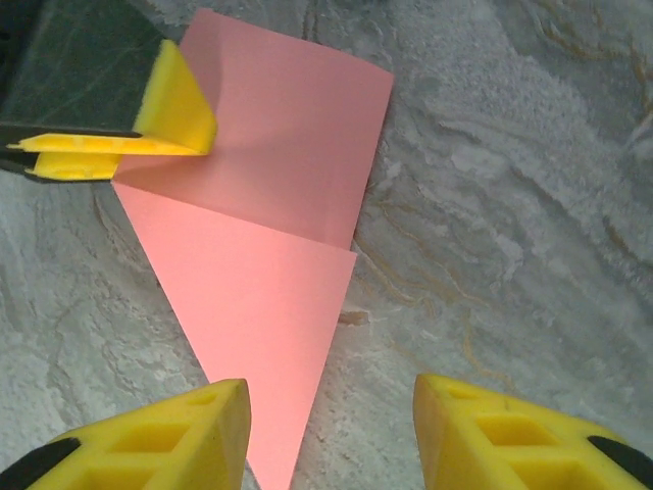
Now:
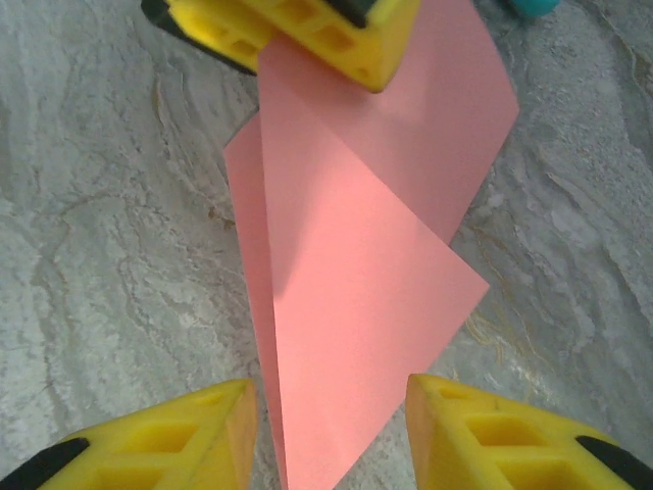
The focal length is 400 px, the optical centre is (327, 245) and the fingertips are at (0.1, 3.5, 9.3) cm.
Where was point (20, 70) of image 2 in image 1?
[4, 233]
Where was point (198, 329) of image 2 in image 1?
[170, 378]
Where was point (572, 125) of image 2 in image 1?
[454, 65]
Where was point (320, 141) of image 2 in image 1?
[176, 213]
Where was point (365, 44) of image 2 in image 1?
[156, 141]
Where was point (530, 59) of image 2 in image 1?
[397, 25]
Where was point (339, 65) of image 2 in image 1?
[164, 153]
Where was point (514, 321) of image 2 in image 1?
[438, 273]
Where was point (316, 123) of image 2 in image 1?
[167, 201]
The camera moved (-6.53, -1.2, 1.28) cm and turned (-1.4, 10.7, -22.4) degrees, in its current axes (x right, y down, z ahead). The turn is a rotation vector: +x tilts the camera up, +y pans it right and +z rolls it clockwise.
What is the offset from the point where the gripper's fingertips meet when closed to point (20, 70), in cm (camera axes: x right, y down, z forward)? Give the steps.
Same point in image 1: (4, 233)
Lens distortion: small
Without the rotation = (4, 233) rotated by (1.4, -10.7, 22.4) degrees = (-104, 57)
Parallax in x = -104 − 20 = -124 px
Pixels from centre = -104 − 327 = -431 px
Depth = (focal length × move right − pixels from centre × move ahead) / parallax = (400 × (-6.53) − (-431) × 1.28) / (-124) = (-2612 − (-551.68)) / (-124) = -2060.32 / (-124) = 16.6 cm
Right of the camera ≈ -12.9 cm
Down from the camera ≈ -7.3 cm
Offset = (right, down, depth) − fingertips = (-12.9, -7.3, 16.6) − (0.1, 3.5, 9.3) = (-13.0, -10.8, 7.3) cm
Is that point where the fingertips would close? no
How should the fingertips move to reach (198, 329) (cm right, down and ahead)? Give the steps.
Same point in image 1: (170, 378)
Lens distortion: small
Without the rotation = (170, 378) rotated by (1.4, -10.7, 22.4) degrees = (36, 289)
Parallax in x = 36 − 198 = -162 px
Pixels from centre = 36 − 327 = -291 px
Depth = (focal length × move right − pixels from centre × move ahead) / parallax = (400 × (-6.53) − (-291) × 1.28) / (-162) = (-2612 − (-372.48)) / (-162) = -2239.52 / (-162) = 13.8 cm
Right of the camera = (x − centre x) × depth / focal length = (198 − 327) × 13.8 / 400 = -4.5 cm
Down from the camera = (y − centre y) × depth / focal length = (329 − 245) × 13.8 / 400 = 2.9 cm
Offset = (right, down, depth) − fingertips = (-4.5, 2.9, 13.8) − (0.1, 3.5, 9.3) = (-4.6, -0.6, 4.5) cm
Is that point where the fingertips would close? no
